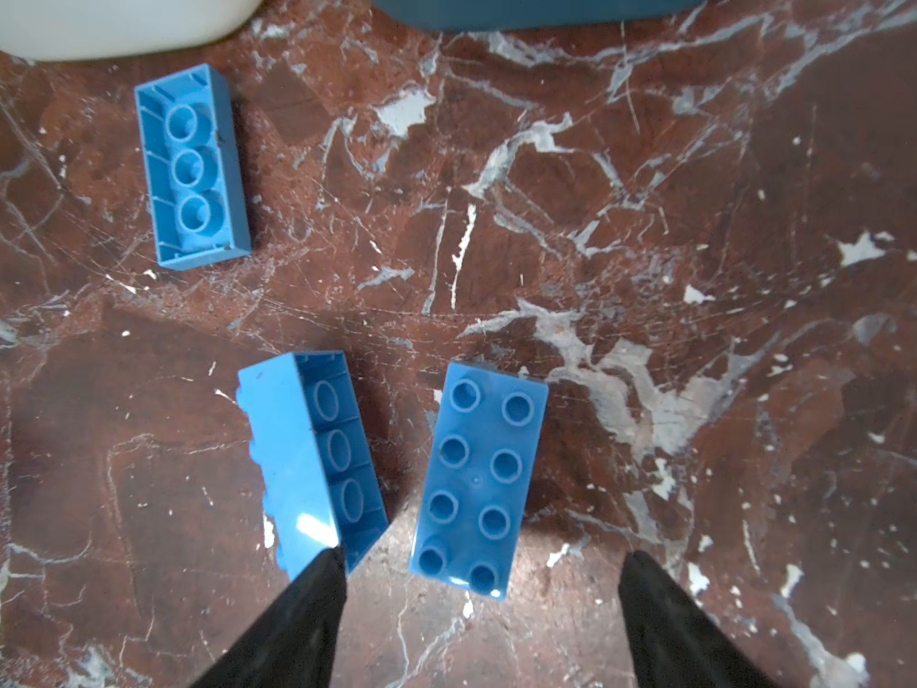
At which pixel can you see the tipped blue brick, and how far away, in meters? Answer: x=313, y=459, 0.114 meters
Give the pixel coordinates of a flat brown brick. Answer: I'd need a view that shows the flat brown brick, and this one doesn't.
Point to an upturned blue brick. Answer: x=191, y=167
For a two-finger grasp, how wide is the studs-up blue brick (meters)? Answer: Around 0.032 meters across.
